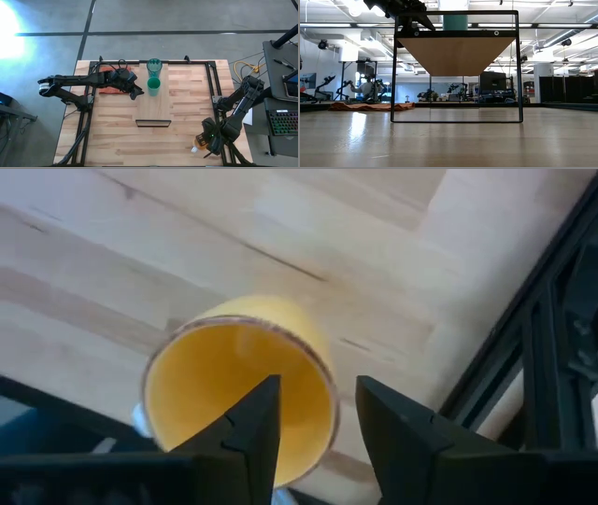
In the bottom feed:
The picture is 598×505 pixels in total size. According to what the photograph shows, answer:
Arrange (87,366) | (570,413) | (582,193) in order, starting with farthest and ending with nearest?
(87,366), (582,193), (570,413)

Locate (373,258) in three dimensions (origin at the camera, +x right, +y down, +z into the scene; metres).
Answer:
(0.052, -0.054, 0.209)

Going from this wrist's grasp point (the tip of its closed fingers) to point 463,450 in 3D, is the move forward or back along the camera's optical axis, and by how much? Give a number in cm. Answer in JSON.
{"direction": "back", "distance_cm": 4.9}

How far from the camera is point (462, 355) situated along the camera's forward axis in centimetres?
22.9

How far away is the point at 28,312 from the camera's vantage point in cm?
23.4

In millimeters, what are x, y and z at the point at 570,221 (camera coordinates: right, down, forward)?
(170, -73, 188)

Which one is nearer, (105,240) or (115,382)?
(105,240)

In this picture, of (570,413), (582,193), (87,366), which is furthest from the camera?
(87,366)

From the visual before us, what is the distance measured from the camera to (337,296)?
219mm

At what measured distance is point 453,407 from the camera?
0.762ft

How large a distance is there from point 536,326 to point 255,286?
18.0 cm

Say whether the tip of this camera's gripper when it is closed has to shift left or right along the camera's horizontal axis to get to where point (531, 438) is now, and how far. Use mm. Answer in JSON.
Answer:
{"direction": "right", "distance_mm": 109}

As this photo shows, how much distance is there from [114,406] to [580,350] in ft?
1.058

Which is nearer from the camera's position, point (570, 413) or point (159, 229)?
point (570, 413)

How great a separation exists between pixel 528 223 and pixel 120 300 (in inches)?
11.43

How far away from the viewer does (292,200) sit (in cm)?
20.0

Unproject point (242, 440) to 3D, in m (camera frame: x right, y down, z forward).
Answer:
(-0.011, 0.021, 0.061)

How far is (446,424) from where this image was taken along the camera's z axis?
0.236ft

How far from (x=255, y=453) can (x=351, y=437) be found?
0.687ft

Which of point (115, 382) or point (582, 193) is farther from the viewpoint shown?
point (115, 382)

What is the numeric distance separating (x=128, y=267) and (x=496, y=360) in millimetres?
270

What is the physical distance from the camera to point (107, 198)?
20.4cm

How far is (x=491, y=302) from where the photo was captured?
215mm

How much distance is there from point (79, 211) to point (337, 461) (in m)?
0.275

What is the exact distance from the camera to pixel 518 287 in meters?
0.210

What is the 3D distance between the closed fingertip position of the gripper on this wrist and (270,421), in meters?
0.037

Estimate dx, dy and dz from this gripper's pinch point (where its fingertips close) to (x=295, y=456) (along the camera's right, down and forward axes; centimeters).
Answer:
(-1.2, 3.7, 3.1)
